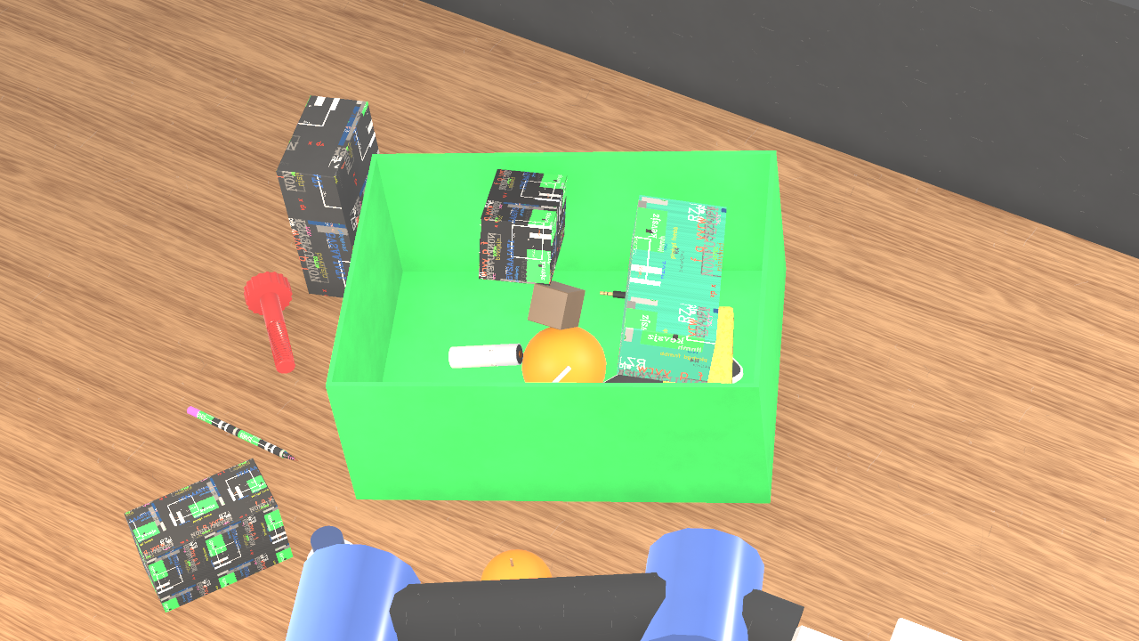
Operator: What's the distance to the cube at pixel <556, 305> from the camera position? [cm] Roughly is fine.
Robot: 276
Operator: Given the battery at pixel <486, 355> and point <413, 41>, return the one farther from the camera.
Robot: point <413, 41>
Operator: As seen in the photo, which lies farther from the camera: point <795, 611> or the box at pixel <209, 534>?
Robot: box at pixel <209, 534>
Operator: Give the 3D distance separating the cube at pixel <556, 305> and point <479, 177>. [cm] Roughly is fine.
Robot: 18
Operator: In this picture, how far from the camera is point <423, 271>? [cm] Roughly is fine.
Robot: 297
